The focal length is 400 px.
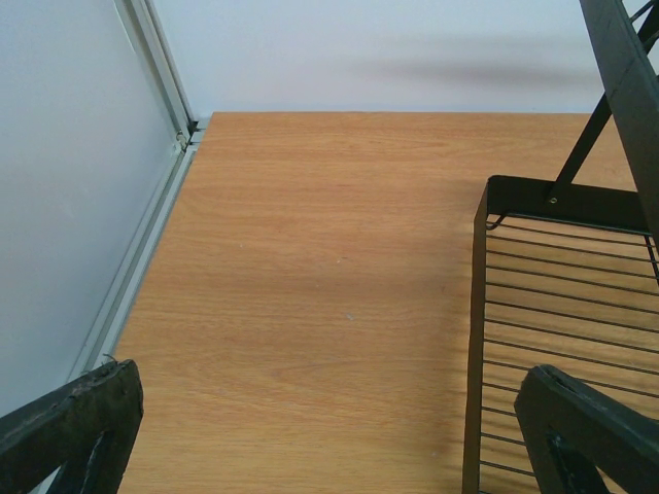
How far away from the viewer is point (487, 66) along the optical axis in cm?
48.5

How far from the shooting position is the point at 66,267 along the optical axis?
1.246 ft

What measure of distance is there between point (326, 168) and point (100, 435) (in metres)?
0.421

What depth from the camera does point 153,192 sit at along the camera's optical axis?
519 millimetres

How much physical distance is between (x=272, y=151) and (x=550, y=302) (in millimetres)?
346

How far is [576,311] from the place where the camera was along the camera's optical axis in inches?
13.75

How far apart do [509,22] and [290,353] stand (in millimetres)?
423

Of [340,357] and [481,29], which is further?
[481,29]

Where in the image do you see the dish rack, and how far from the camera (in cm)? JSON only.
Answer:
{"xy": [561, 309], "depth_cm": 35.1}

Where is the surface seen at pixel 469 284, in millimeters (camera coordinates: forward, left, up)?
(373, -132, -38)

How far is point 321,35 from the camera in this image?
0.471 meters

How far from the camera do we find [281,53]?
49.2 cm

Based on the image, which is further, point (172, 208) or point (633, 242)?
point (172, 208)

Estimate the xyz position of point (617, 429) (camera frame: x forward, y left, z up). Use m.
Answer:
(0.064, -0.047, -0.030)

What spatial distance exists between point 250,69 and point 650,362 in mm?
515

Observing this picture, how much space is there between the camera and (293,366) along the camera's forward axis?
0.333 meters

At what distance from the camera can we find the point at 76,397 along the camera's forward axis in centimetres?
7.4

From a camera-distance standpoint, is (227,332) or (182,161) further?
(182,161)
